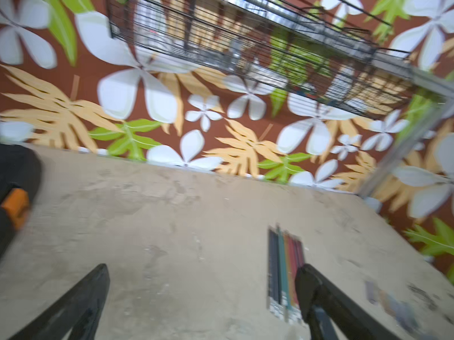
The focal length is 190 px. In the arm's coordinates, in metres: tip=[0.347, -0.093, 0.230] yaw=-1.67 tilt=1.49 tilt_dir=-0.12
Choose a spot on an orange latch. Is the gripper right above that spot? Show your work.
Orange latch: pixel (15, 204)
Going straight down, the gripper lands: below the image
Gap right in the image: about -0.242 m
Gap up in the image: about 0.157 m
Image right, in the arm's axes = (cos(yaw), sin(yaw)) = (cos(-1.67), sin(-1.67)) = (-0.099, -0.995)
Image up, in the arm's axes = (-sin(yaw), cos(yaw)) = (0.995, -0.099)
Move = gap right * image right + gap up * image up = -0.242 * (-0.099, -0.995) + 0.157 * (0.995, -0.099) = (0.180, 0.225) m
New position = tip + move = (0.347, -0.093) + (0.180, 0.225) = (0.527, 0.132) m
Length of the move = sqrt(0.180^2 + 0.225^2) = 0.288 m
Lined up (within 0.02 m)? 0.288 >= 0.02, so no
